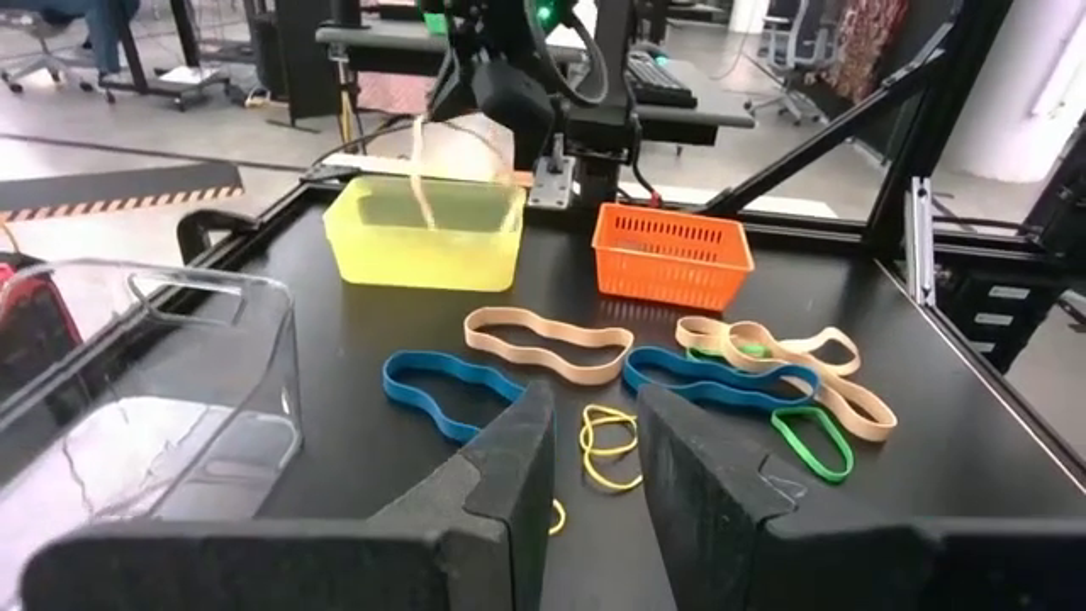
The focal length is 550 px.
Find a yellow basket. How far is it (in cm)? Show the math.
Position in the image: (459, 255)
Edge pixels: (324, 225), (520, 239)
Span in pixels = sqrt((520 - 324)**2 + (239 - 225)**2) = 196 px
True span ~ 18.1 cm
Distance = focal length * true span / span in pixels = 550 * 18.1 / 196 = 50.8 cm
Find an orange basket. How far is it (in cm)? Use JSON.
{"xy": [691, 274], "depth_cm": 52.3}
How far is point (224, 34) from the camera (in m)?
4.66
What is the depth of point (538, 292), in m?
0.55
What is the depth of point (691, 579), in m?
0.08
